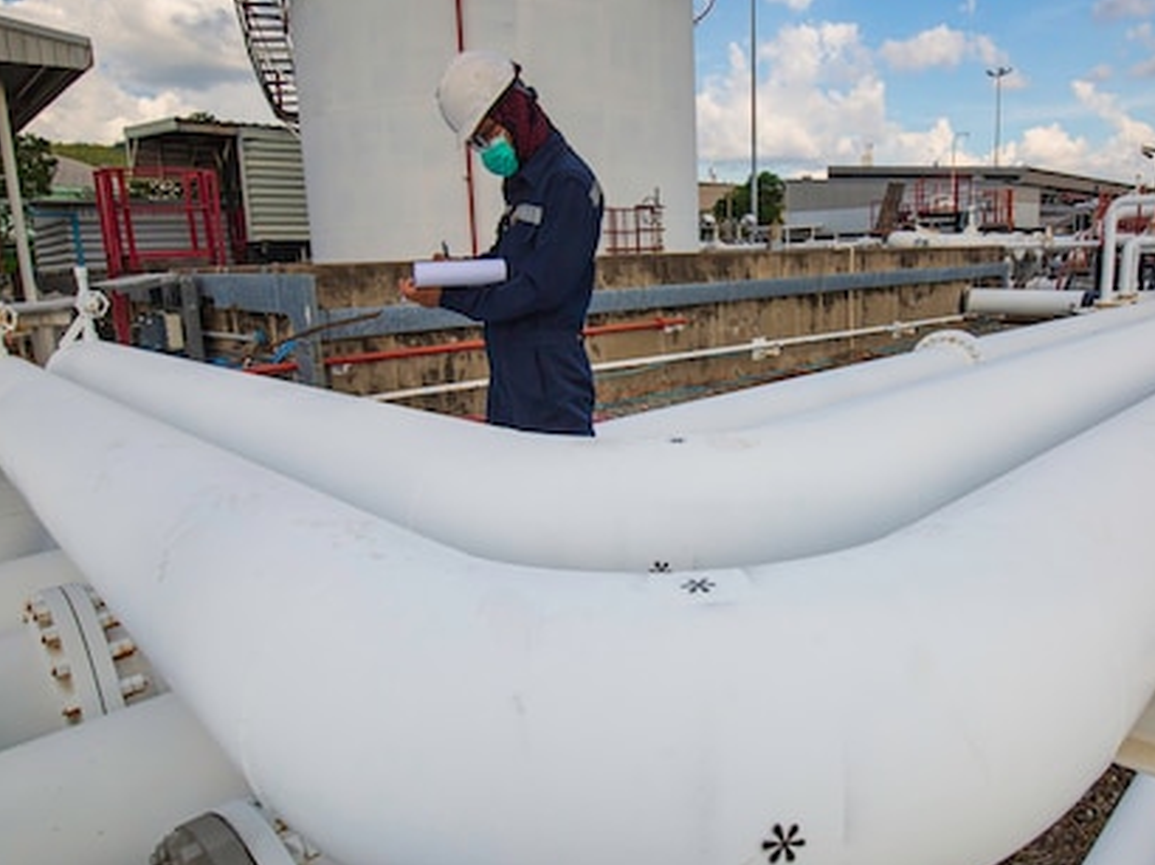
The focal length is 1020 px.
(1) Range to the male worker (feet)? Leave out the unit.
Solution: 9.7
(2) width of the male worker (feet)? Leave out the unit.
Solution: 1.9
